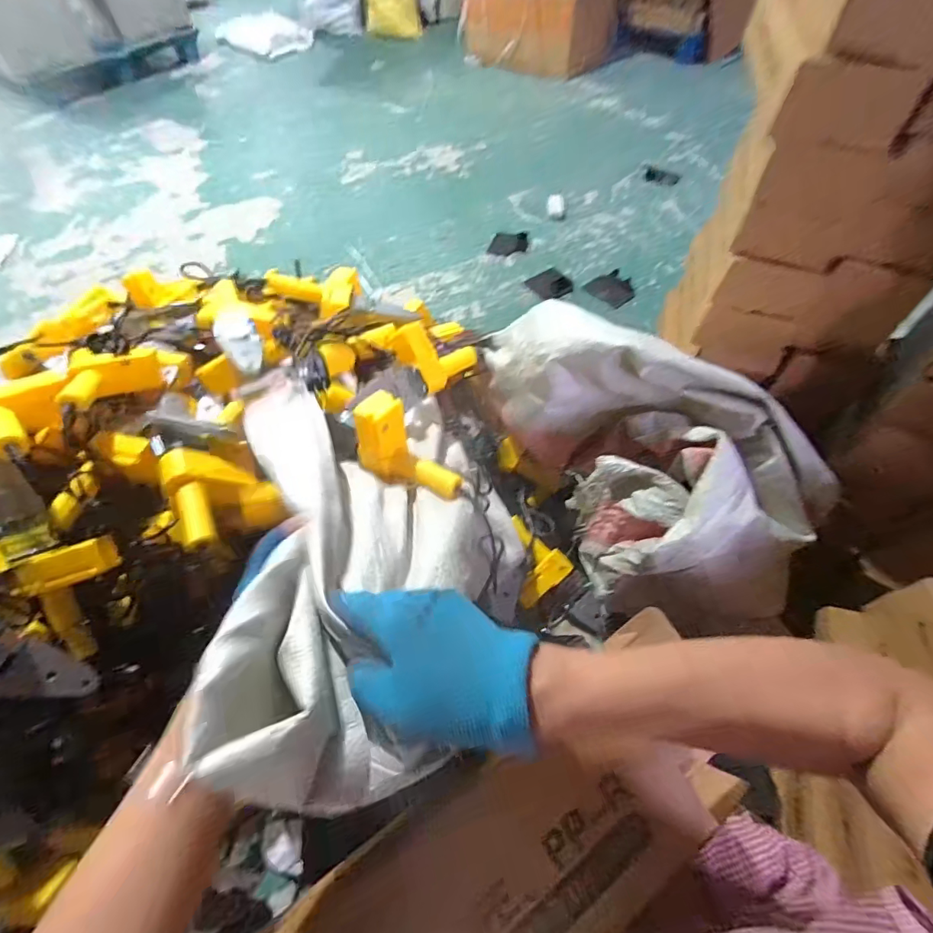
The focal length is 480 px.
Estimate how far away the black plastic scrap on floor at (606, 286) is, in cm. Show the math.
Endpoints: (592, 297), (630, 278)
Physical span: about 12.4 cm
Apparent span = sqrt((630 - 592)^2 + (297 - 278)^2) = 42 px
Distance = focal length * physical span / apparent span = 480 * 12.4 / 42 = 141.7 cm
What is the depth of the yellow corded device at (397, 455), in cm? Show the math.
Endpoints: (368, 396), (450, 500)
Physical span: about 16.9 cm
Apparent span = sqrt((450 - 368)^2 + (500 - 396)^2) = 132 px
Distance = focal length * physical span / apparent span = 480 * 16.9 / 132 = 61.5 cm
